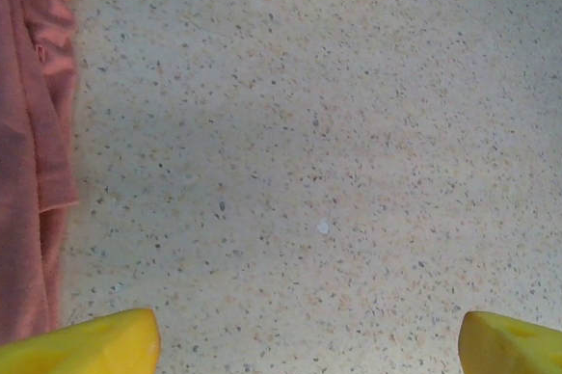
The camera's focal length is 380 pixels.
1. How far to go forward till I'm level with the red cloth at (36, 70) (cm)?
12.3 cm or so.
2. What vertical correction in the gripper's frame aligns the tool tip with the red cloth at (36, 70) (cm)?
You'd move 4.3 cm up.
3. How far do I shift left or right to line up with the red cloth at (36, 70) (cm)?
Approximately 13.6 cm left.
